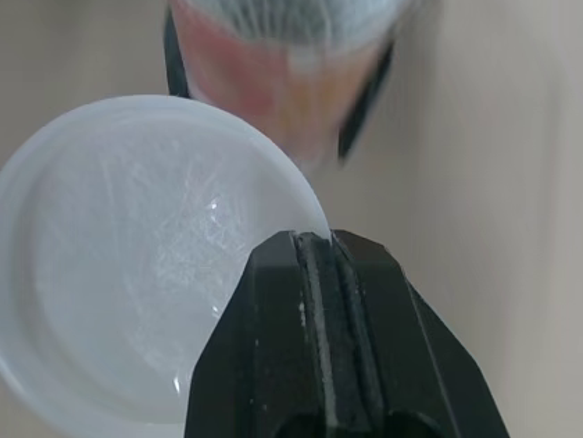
In this image, the depth of the surface at <122, 406> is roughly 0.108 meters.
Seen from the camera, the surface at <269, 346> lies at a depth of 0.063 meters.
Relative to the camera, the surface at <220, 384> sits at a depth of 0.061 meters.
The distance from the camera to the surface at <564, 70> comes out to 0.308 meters.
From the camera's viewpoint, the farther of the surface at <236, 142> and the surface at <222, 351> is the surface at <236, 142>.
The distance between the lens and the surface at <383, 339> is 0.064 meters.
